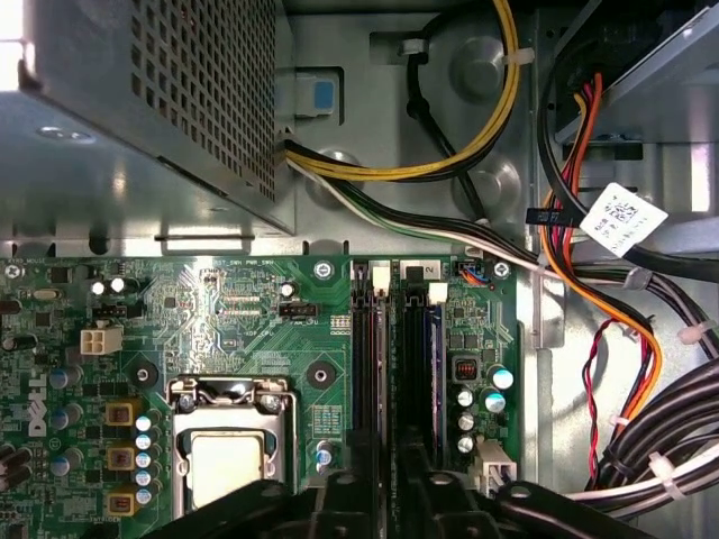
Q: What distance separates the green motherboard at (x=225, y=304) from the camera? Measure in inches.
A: Around 7.3 in
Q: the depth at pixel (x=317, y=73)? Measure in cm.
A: Around 19.6 cm
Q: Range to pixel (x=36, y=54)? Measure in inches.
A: Around 1.8 in
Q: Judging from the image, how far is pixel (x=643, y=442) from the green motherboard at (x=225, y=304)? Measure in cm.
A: Around 15.2 cm
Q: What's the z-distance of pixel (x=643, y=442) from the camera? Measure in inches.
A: Around 4.8 in
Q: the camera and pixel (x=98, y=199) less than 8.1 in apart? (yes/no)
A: Yes
